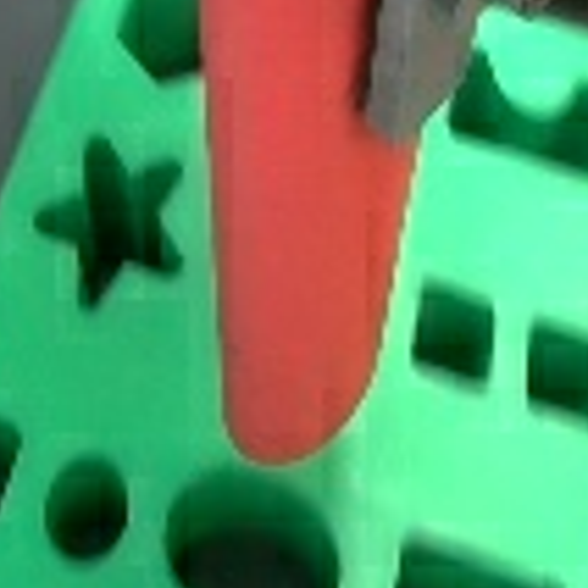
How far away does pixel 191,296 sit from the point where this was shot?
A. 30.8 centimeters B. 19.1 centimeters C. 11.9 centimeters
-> A
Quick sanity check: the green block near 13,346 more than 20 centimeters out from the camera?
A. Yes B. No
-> A
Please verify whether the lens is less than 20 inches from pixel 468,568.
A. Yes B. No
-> A
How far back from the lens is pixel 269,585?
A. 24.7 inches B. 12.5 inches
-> B
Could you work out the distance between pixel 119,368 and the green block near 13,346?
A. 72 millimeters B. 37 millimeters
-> B
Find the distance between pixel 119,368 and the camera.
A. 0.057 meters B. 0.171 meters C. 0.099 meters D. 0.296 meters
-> D
